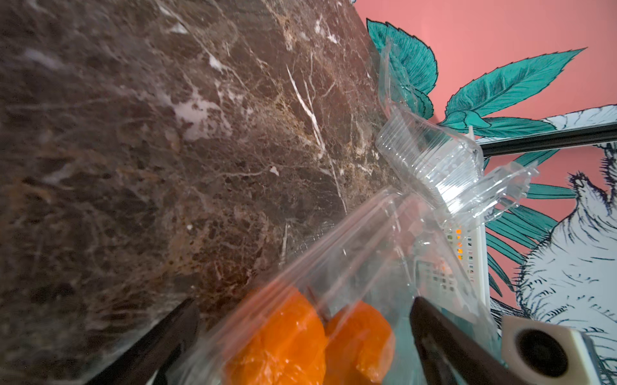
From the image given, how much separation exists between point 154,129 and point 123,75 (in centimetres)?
2.4

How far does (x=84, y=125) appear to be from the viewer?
87mm

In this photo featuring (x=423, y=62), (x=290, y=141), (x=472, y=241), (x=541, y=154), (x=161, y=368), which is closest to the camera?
(x=161, y=368)

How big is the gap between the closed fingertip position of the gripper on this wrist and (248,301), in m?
0.06

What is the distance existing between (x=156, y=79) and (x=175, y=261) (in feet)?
0.28

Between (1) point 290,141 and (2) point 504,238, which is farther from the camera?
(2) point 504,238

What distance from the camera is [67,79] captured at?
85 millimetres

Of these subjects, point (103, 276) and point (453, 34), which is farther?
point (453, 34)

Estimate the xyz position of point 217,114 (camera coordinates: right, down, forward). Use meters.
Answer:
(-0.052, -0.041, 0.132)

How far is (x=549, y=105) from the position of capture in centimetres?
48.4

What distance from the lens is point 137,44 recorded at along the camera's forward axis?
0.10 m

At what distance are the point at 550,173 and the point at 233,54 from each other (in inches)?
32.24

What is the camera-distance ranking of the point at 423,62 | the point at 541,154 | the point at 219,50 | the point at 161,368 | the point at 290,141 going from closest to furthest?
the point at 161,368 < the point at 219,50 < the point at 290,141 < the point at 423,62 < the point at 541,154

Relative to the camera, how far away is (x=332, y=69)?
240 millimetres

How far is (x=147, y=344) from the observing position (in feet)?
0.23

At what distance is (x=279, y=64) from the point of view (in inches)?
6.93

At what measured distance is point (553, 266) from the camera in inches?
20.71

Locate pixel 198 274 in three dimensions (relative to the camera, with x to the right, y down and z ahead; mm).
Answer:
(-56, 44, 117)

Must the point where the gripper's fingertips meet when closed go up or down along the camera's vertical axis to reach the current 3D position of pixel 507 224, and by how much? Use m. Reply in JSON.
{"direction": "down", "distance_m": 0.047}

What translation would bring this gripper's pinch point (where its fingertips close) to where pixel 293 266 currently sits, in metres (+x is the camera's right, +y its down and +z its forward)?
(-0.007, 0.009, 0.078)

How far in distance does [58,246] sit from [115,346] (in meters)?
0.04

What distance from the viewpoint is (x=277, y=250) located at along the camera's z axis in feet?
0.53

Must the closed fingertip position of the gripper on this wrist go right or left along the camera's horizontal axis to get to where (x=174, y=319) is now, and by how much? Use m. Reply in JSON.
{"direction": "left", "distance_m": 0.047}

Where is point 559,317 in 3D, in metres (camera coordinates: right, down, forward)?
(0.596, 0.285, 0.501)

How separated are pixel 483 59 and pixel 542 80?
147 millimetres

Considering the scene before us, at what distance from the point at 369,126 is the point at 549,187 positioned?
61.1 centimetres

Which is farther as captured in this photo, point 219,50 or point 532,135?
point 532,135
